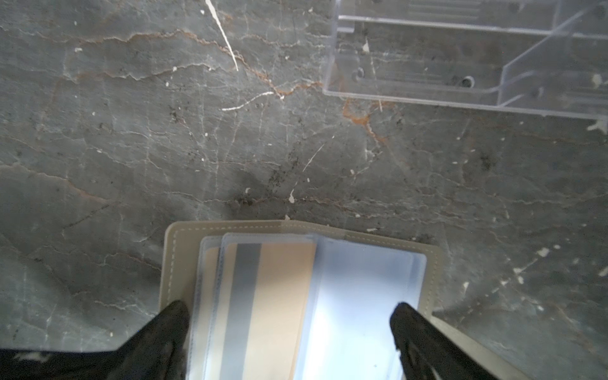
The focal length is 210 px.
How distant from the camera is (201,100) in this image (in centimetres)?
13.0

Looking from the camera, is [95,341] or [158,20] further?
[95,341]

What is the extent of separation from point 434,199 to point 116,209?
20.1 centimetres

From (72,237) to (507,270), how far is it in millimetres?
280

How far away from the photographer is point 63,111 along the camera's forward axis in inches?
5.31

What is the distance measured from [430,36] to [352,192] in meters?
0.09

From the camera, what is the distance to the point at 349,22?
122 millimetres

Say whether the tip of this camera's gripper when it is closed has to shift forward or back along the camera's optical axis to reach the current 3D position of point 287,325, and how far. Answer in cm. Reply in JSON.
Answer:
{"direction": "forward", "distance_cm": 3.1}

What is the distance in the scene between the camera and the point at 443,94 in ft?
0.40

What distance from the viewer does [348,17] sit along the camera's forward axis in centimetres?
12.2

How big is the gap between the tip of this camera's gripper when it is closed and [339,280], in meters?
0.05

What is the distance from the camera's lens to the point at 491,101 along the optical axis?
0.401ft

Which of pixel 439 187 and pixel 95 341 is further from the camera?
pixel 95 341

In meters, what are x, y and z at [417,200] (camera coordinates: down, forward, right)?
(0.006, 0.129, 0.076)

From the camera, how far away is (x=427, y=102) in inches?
4.87

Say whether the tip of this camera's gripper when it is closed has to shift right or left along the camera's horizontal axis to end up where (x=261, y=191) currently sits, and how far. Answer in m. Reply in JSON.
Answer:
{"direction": "left", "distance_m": 0.021}

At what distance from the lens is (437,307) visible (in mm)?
135

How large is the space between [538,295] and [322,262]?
135 millimetres

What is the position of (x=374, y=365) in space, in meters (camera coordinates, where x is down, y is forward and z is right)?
(0.103, 0.134, 0.052)

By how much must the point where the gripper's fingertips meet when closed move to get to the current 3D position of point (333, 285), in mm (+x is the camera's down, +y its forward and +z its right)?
(4, 36, 25)

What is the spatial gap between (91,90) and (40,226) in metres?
0.09

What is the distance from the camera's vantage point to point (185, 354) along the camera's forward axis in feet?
0.33

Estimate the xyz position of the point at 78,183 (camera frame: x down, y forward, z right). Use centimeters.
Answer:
(-0.4, 13.9, -14.0)

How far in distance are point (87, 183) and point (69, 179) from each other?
1.3cm
